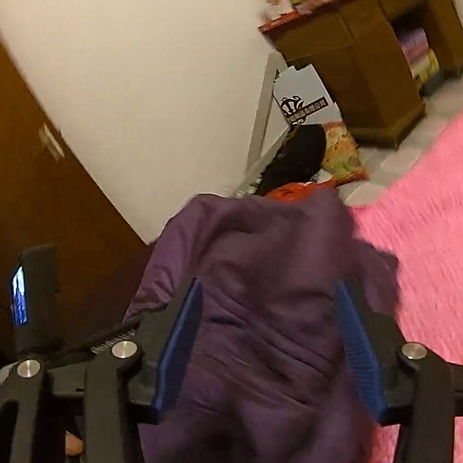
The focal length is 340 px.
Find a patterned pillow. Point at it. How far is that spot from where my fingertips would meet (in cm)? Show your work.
Where the fingertips would meet: pixel (269, 287), depth ≈ 12.9 cm
Patterned pillow: pixel (343, 163), depth ≈ 151.3 cm
Forward = object depth - fingertip depth = 151.3 - 12.9 = 138.4 cm
Right of the fingertips ≈ 35.2 cm
Down from the fingertips ≈ -18.0 cm
Total distance = sqrt(forward^2 + right^2 + down^2) = sqrt(138.4^2 + 35.2^2 + (-18.0)^2) = 143.9 cm
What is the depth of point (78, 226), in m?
1.170
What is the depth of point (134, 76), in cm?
138.0
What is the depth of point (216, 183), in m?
1.662
